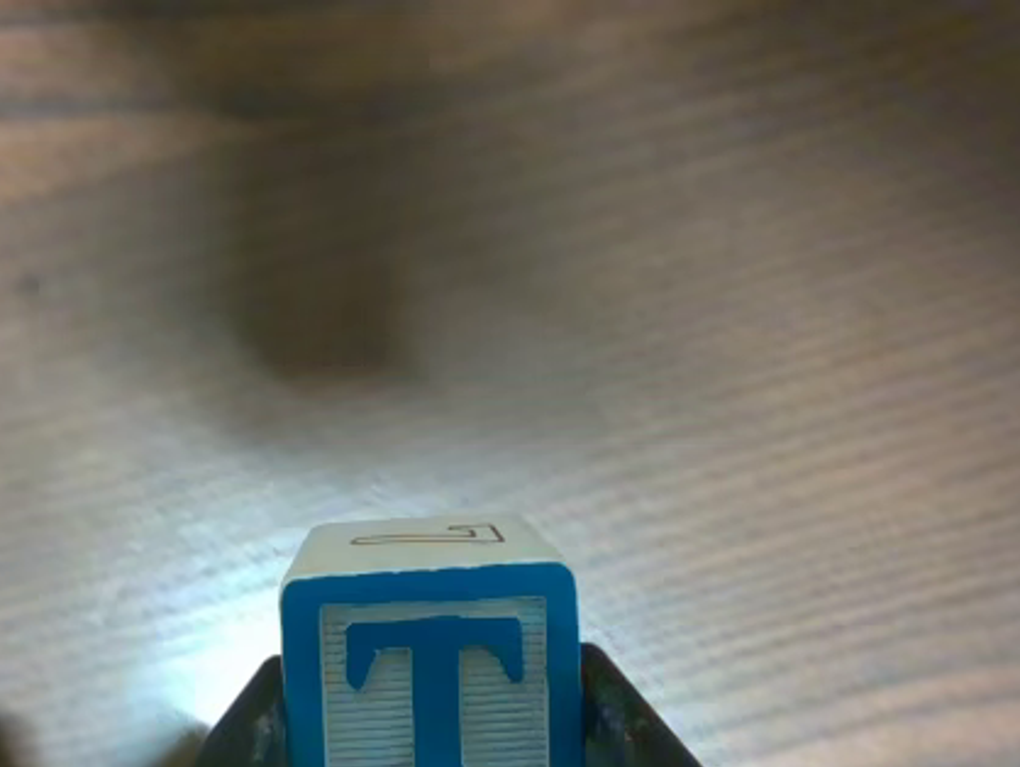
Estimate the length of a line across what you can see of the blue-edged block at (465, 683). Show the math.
Actual size ≈ 3.0 cm
Opposite edges: (287, 693), (580, 678)
Apparent size = √((580 − 287)² + (693 − 678)²) = 293 px
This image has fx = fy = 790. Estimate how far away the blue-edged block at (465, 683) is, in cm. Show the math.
Distance = focal length × actual size / apparent size = 790 × 3.0 / 293 = 8.1 cm
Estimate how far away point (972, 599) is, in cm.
17.7
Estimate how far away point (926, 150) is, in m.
0.165
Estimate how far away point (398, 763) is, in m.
0.079
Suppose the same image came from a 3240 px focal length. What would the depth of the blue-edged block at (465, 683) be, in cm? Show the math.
Distance = focal length × actual size / apparent size = 3240 × 3.0 / 293 = 33.2 cm
